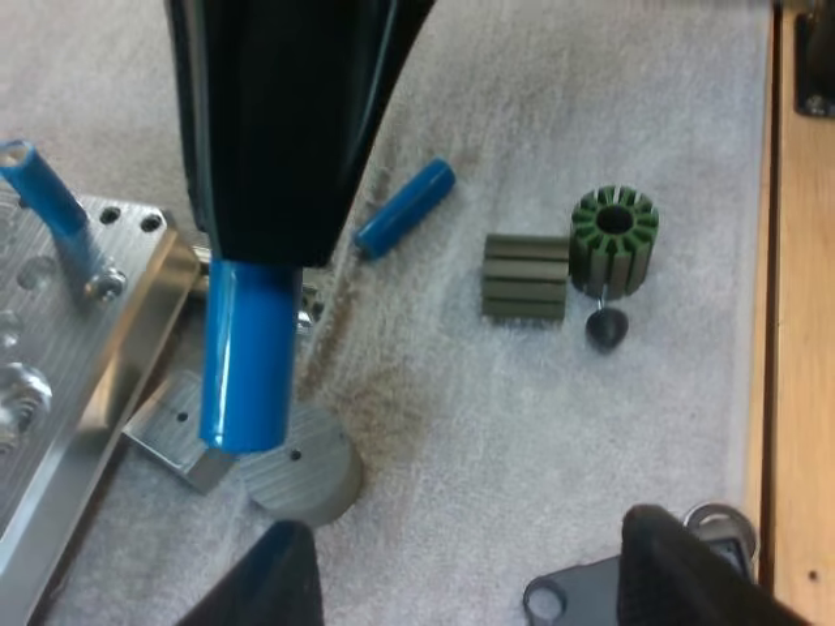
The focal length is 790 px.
Taking the blue cylinder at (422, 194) as the fixed target, in which direction, right or left, must the metal block at (91, 300) travel within the frame?
right

Moving the grey disc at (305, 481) toward the metal block at (91, 300): is that a move to the left or to the right in this view?
left

In the robot's view, is the blue cylinder wider than 3.7 cm?
no

To get to the grey disc, what vertical direction in the photo does the blue cylinder need to move in?
down

